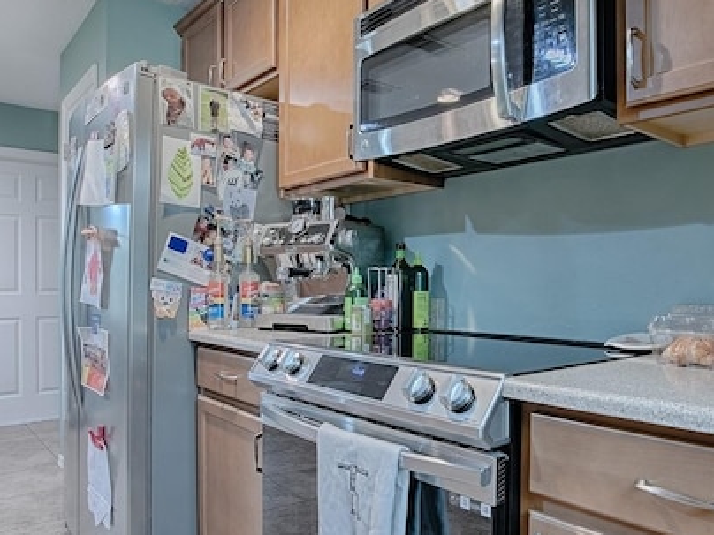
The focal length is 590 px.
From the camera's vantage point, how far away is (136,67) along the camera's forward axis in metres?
1.98

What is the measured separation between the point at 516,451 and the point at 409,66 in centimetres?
110

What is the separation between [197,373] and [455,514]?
1237 millimetres

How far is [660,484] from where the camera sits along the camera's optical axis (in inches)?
31.4

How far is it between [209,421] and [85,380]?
596mm

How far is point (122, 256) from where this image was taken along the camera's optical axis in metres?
1.99

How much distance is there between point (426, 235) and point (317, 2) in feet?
2.88

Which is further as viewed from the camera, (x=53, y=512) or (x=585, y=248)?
(x=53, y=512)

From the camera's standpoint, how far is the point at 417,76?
1626 mm

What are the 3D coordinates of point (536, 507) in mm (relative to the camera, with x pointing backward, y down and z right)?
(-966, 408, 305)

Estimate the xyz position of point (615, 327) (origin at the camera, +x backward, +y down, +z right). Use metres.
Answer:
(-1.56, 0.16, 0.70)

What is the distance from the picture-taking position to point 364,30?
1.77 meters

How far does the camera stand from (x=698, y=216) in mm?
1406

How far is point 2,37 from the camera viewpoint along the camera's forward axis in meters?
3.52

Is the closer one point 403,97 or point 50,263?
point 403,97

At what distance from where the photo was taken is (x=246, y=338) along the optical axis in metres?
1.78

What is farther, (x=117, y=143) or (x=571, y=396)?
(x=117, y=143)

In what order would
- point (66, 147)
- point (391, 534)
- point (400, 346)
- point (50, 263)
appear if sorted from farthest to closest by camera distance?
point (50, 263)
point (66, 147)
point (400, 346)
point (391, 534)

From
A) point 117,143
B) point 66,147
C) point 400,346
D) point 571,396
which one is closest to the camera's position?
point 571,396

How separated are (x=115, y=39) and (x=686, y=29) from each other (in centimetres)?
256

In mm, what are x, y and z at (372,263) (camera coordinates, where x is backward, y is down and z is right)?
(-2281, -10, 63)

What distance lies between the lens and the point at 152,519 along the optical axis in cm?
196

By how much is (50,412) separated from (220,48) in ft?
11.7
